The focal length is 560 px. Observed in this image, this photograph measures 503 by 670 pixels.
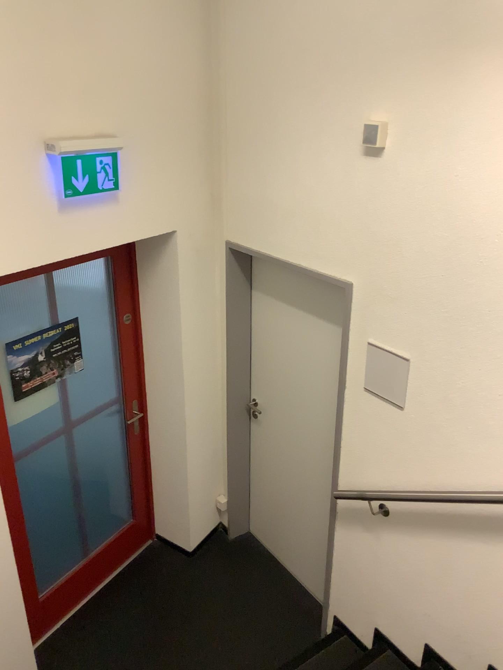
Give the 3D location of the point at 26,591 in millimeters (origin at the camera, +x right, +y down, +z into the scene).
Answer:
(-1033, 1217, 2564)

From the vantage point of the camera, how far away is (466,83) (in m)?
1.70

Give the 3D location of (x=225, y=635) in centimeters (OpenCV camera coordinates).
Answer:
(-14, 166, 300)

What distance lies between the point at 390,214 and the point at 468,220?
13.3 inches

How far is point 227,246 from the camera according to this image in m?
3.08

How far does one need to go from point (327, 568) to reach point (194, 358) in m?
1.31

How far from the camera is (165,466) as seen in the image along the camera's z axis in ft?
11.2

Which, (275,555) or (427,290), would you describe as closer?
(427,290)

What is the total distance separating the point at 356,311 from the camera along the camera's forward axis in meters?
2.31

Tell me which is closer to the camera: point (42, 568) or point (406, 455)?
point (406, 455)

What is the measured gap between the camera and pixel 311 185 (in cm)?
237

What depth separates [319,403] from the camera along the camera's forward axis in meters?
2.86

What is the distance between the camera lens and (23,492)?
285 centimetres

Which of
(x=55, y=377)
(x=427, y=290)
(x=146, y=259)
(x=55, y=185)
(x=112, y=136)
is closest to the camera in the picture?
(x=427, y=290)

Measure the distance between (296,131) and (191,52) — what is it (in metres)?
0.72

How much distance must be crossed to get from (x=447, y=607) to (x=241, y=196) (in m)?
2.05

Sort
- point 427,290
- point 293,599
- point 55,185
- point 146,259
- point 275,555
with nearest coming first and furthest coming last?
point 427,290, point 55,185, point 146,259, point 293,599, point 275,555

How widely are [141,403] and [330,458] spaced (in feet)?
3.90

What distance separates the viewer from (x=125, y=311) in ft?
10.2

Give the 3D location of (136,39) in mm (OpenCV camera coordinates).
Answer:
(-476, -1204, 2322)

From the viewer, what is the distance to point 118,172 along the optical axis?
2.38 metres

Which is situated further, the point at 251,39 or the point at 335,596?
the point at 335,596

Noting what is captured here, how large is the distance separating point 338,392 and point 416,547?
75 cm
